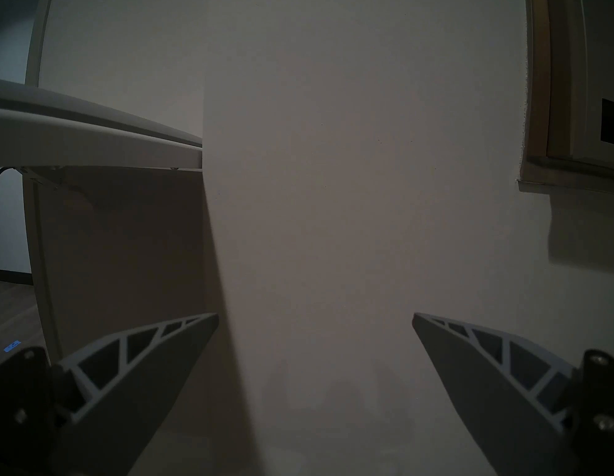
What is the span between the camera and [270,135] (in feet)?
0.801

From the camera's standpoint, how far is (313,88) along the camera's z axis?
0.237 meters

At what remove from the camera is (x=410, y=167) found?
0.251 metres

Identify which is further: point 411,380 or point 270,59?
point 411,380

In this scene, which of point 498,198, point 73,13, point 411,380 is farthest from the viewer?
point 73,13

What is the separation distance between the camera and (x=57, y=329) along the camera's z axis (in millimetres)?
437

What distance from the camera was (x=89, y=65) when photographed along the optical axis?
0.803m

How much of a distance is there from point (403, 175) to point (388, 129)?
0.133 ft

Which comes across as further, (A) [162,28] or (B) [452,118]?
(A) [162,28]

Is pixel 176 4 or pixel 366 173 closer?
pixel 366 173

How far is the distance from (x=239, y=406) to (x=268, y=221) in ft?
0.634

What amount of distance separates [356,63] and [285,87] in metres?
0.061

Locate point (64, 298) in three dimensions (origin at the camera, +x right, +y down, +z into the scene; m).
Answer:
(-0.380, 0.095, 0.426)

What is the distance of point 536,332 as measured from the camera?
28.5 centimetres

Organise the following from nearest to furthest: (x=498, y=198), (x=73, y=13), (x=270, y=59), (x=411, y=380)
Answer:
(x=270, y=59) → (x=498, y=198) → (x=411, y=380) → (x=73, y=13)

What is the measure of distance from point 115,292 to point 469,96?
503 mm

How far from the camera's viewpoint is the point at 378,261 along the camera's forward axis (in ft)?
0.880

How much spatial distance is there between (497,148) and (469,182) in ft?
0.131

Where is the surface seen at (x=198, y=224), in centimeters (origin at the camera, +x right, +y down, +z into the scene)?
(-14.3, -1.7, 39.5)

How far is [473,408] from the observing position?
2.88 inches

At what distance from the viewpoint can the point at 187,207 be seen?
0.393 metres

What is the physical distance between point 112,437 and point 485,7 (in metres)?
0.358

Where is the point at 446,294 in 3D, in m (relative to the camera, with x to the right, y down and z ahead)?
(0.132, 0.054, 0.275)
